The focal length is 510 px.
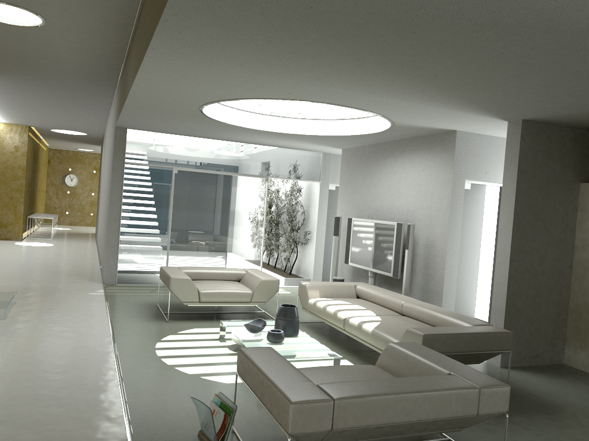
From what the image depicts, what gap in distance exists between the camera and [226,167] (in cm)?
941

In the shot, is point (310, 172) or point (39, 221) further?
point (39, 221)

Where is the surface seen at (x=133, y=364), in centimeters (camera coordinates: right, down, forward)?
(-149, 134, 473)

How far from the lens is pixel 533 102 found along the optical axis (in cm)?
468

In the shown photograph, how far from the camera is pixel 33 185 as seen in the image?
16844mm

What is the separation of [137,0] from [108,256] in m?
5.23

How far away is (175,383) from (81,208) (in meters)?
20.1

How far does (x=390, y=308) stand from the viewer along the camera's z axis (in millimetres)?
6138

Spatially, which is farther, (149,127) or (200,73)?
(149,127)

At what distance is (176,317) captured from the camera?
6.70m

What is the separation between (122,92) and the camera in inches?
281

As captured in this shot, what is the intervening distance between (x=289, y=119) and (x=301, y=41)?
4343 mm

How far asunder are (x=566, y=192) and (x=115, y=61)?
5.79 meters

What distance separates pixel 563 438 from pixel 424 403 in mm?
1656

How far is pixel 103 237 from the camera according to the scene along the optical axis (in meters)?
10.7

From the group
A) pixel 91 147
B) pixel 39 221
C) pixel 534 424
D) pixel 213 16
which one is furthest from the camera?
pixel 91 147

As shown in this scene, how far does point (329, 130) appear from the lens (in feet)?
25.2

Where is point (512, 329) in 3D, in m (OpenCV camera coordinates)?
(2.38, 1.19, 5.58)

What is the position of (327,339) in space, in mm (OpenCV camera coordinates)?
(400, 1445, 6176)

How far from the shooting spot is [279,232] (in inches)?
463

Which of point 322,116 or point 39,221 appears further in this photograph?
point 39,221

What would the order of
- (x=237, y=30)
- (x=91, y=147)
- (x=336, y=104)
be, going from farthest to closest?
(x=91, y=147)
(x=336, y=104)
(x=237, y=30)

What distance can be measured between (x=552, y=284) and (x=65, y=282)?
7.39m
